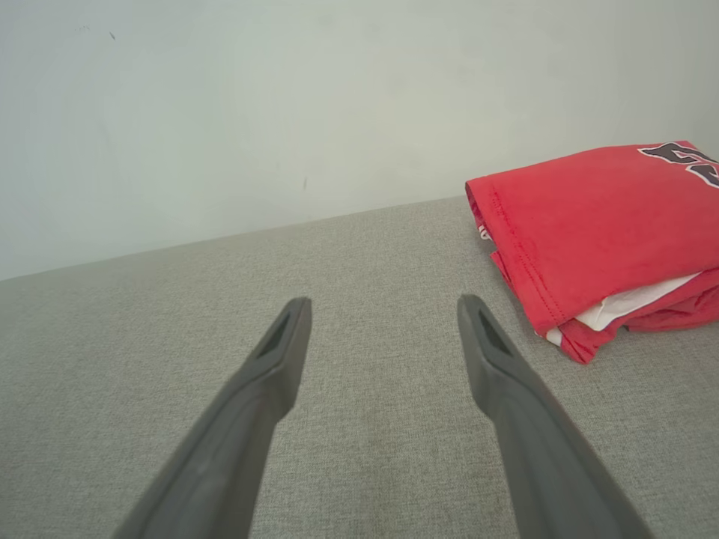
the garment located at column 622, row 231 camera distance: 20 cm
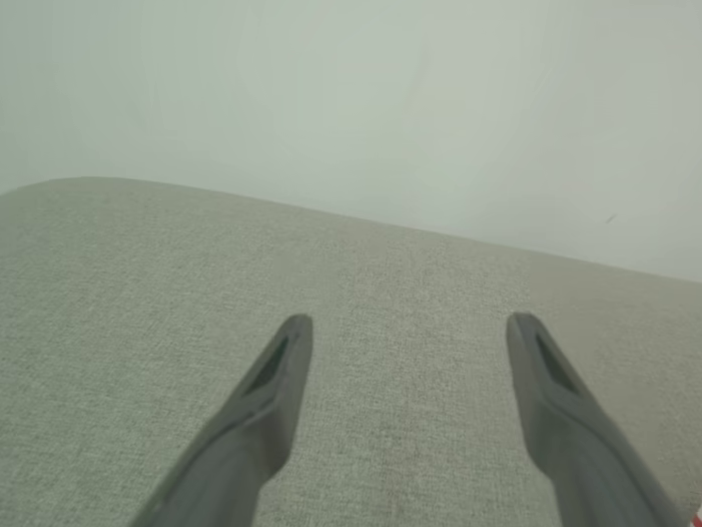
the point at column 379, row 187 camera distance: 59 cm
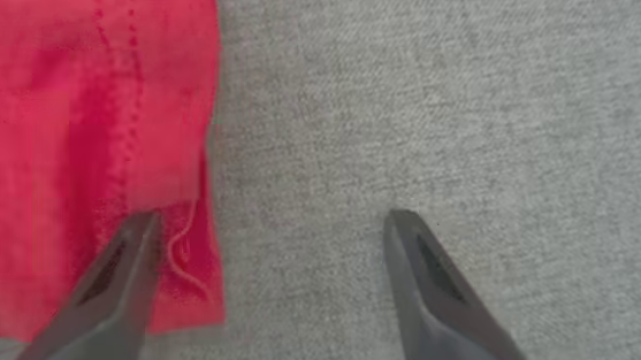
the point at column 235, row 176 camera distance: 10 cm
